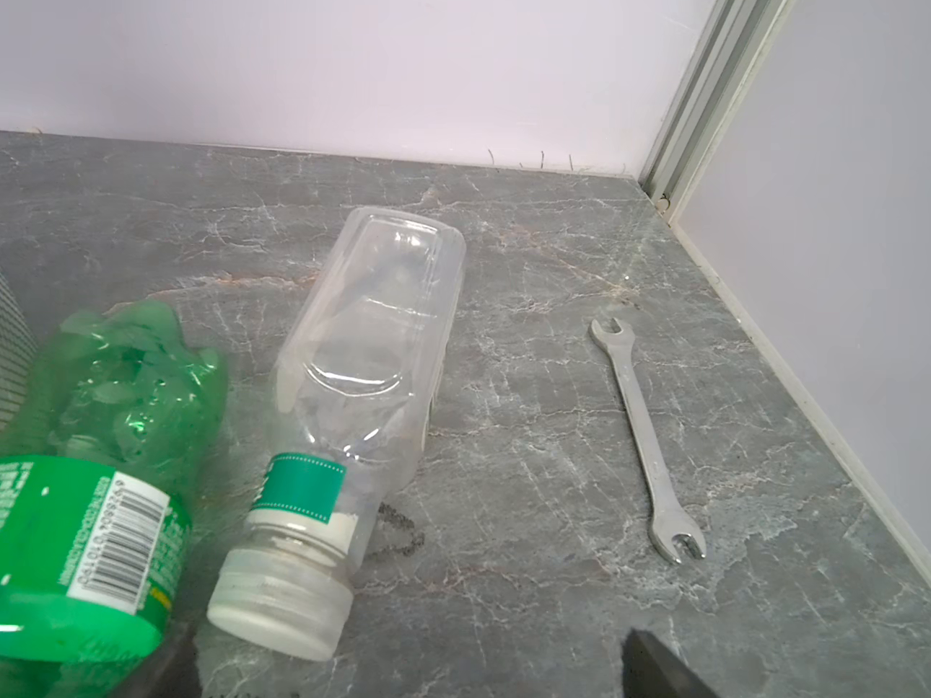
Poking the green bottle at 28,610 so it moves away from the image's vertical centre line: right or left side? right
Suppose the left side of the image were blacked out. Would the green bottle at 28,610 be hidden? yes
